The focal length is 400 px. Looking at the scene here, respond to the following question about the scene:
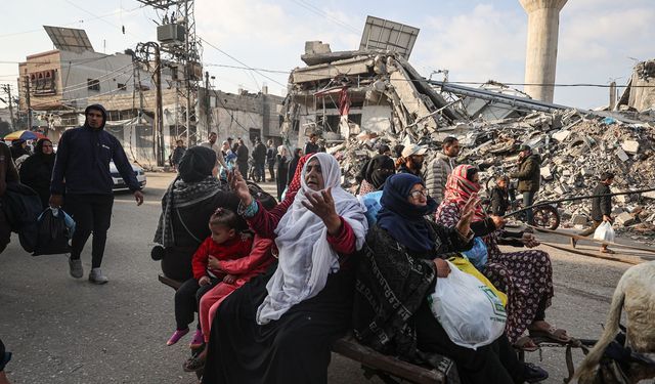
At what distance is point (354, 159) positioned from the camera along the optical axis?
52.2 ft

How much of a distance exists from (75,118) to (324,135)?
976 inches

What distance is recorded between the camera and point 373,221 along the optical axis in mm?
2686

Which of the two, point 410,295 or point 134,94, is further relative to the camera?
point 134,94

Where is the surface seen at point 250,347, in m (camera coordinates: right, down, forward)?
(-0.45, 0.90, 2.28)

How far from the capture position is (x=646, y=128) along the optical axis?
1182cm

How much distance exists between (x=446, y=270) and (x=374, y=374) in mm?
902

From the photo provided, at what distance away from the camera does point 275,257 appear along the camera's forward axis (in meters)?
2.74

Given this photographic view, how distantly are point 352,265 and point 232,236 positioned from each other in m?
0.96

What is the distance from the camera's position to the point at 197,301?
2.82 m

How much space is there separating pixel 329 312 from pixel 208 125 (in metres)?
24.2

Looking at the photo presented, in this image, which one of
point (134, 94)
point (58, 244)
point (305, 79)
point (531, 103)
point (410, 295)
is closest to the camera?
point (410, 295)

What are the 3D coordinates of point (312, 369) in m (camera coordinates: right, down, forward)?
(-0.08, 0.91, 2.03)

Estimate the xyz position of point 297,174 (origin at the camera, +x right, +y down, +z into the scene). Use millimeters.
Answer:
(-229, -132, 3006)

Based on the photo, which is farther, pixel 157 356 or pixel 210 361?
pixel 157 356

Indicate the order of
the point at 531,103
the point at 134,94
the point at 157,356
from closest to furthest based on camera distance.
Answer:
the point at 157,356 < the point at 531,103 < the point at 134,94

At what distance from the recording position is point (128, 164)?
4.68 metres

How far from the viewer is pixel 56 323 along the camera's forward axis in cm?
350

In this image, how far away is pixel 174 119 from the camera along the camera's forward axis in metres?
26.7

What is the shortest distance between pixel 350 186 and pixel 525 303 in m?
11.3

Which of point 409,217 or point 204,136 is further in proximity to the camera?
point 204,136

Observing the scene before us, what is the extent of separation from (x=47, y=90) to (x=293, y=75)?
27.3 meters

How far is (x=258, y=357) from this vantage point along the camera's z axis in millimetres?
2197
